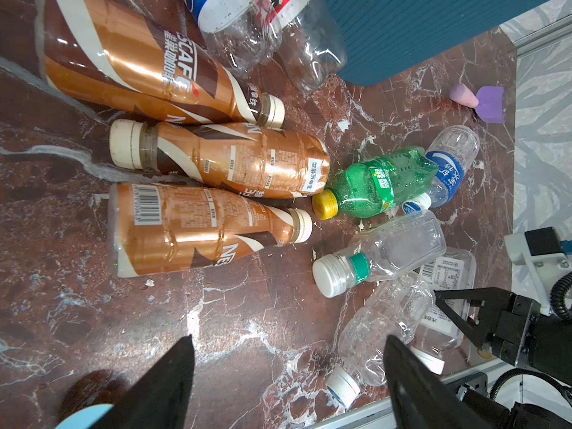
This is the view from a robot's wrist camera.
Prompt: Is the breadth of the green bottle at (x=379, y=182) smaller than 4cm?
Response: no

